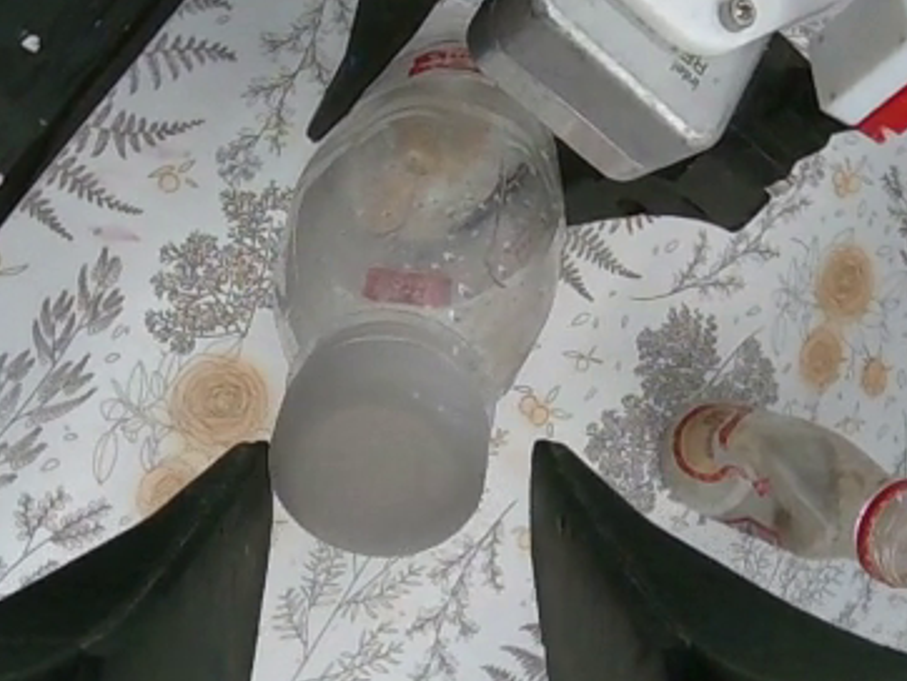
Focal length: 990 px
Is the bottle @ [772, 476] right or left of the gripper's fingertips from this viewpoint? Right.
After the gripper moves 70 millimeters in its pointing direction, are the fingertips short of the point level with the bottle? Return a boolean. True
